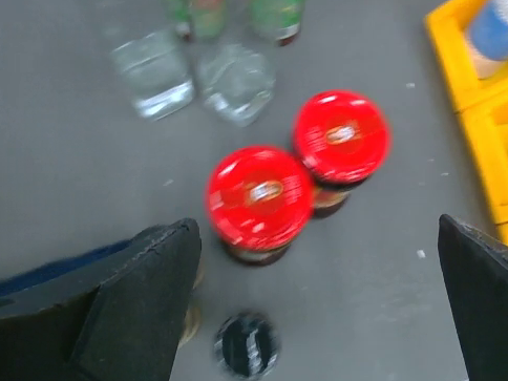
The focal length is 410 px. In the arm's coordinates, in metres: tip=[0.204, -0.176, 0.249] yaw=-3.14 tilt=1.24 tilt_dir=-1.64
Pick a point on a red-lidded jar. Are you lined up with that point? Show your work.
Red-lidded jar: at (259, 189)
Spot straight below the gripper: (271, 287)
Gap right in the picture: about -0.019 m
Gap up in the picture: about 0.045 m
Picture right, in the arm's axes = (cos(yaw), sin(yaw)) = (cos(-3.14), sin(-3.14)) = (-1.000, -0.002)
Picture up, in the arm's axes = (-sin(yaw), cos(yaw)) = (0.002, -1.000)
Move = gap right * picture right + gap up * picture up = -0.019 * (-1.000, -0.002) + 0.045 * (0.002, -1.000) = (0.019, -0.045) m
New position = tip + move = (0.204, -0.176) + (0.019, -0.045) = (0.223, -0.221) m
Length of the move = sqrt(0.019^2 + (-0.045)^2) = 0.049 m
Lined up (within 0.02 m)? 0.049 >= 0.02, so no
